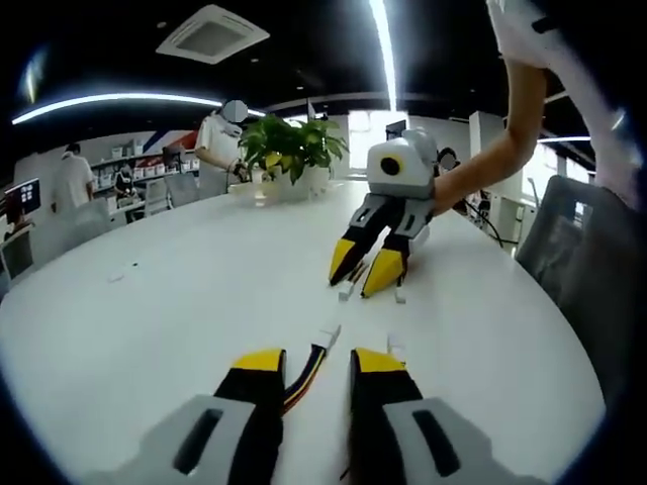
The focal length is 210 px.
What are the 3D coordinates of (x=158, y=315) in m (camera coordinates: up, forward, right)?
(-0.062, 0.153, -0.158)

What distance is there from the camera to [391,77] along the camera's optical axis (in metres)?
2.582

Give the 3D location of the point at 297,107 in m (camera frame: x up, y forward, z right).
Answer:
(3.987, 4.949, -0.693)

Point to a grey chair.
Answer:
[566, 253]

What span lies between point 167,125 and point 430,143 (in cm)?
676.1

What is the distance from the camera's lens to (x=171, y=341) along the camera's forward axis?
127mm

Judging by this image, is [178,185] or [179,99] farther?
[179,99]

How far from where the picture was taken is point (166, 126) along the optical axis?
13.142ft

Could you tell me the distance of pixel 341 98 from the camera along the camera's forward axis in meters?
4.365

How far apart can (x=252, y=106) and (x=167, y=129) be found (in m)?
2.644

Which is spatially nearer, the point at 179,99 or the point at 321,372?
the point at 321,372

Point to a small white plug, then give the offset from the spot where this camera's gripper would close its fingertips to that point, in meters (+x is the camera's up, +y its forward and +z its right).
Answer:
[329,333], offset (-0.007, 0.016, 0.007)

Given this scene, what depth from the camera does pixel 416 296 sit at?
187 millimetres

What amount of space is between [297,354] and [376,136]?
5.834 metres

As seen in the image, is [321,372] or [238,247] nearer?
[321,372]

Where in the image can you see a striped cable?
(312, 366)

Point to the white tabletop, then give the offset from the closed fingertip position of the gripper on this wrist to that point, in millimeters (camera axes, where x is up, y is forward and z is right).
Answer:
(153, 323), offset (-16, 17, -153)

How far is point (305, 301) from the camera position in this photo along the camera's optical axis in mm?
187

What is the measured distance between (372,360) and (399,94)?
17.933 feet

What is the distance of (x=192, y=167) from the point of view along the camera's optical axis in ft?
14.961

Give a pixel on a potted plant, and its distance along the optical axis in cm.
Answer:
[286, 151], 61.0 cm

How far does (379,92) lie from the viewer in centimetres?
387.8
